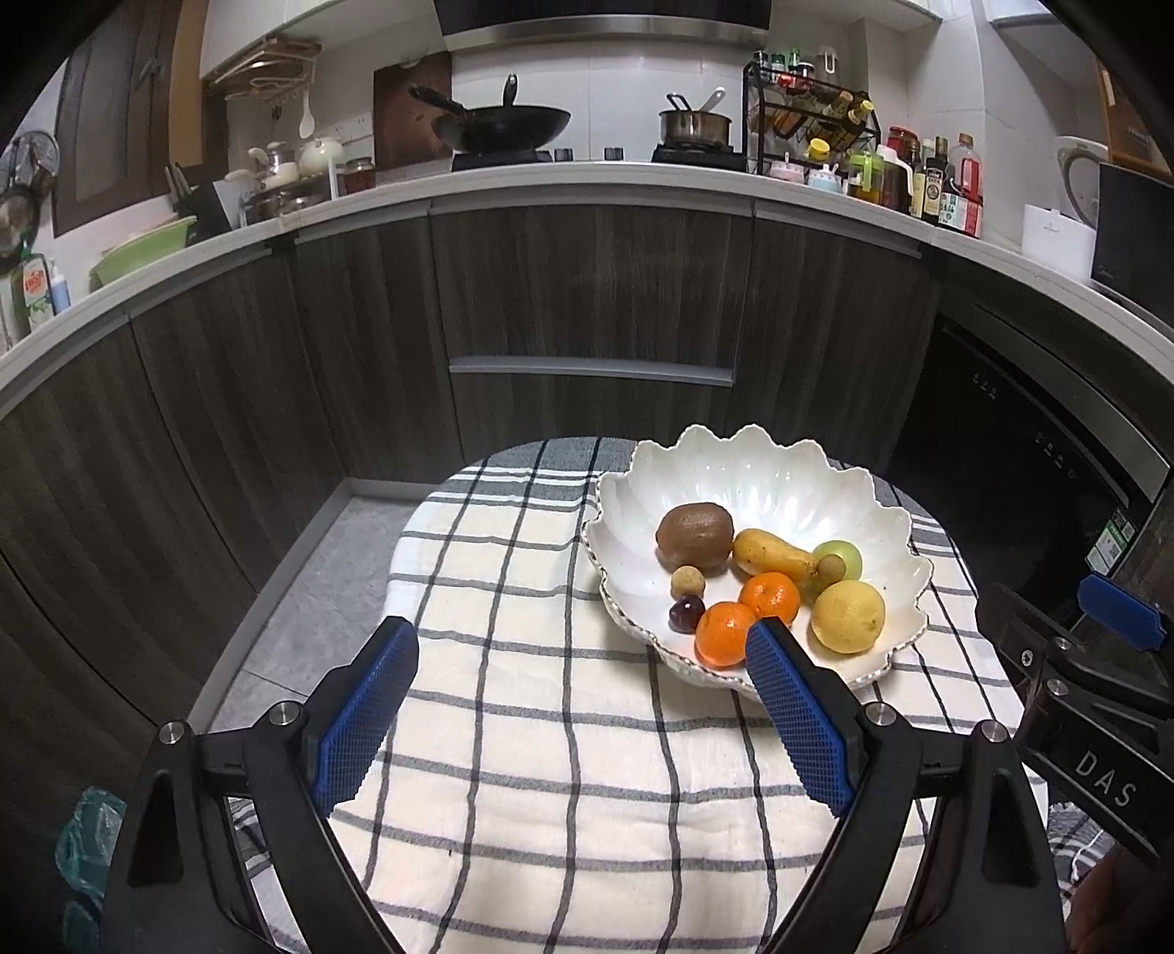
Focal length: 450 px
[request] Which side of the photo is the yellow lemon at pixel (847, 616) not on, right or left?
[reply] left
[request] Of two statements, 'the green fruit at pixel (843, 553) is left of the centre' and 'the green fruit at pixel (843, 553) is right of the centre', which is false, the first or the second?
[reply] the first
